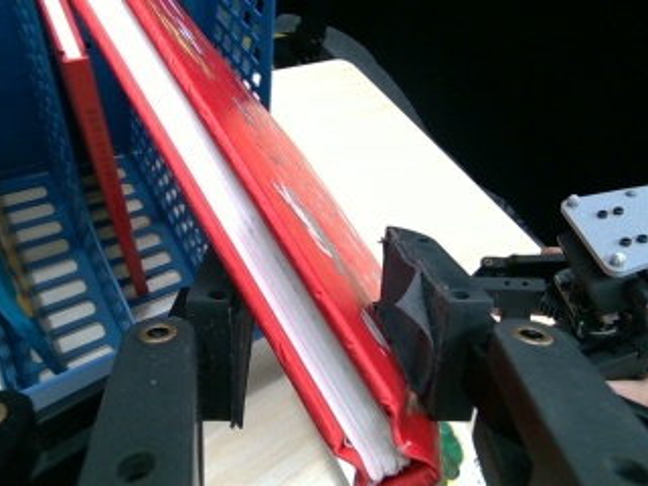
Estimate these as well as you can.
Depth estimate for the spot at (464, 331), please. 8.0 centimetres
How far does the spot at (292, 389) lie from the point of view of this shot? 39.2 centimetres
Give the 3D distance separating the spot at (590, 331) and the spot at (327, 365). 22.7 centimetres
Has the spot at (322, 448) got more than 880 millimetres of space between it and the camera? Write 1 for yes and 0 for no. 0
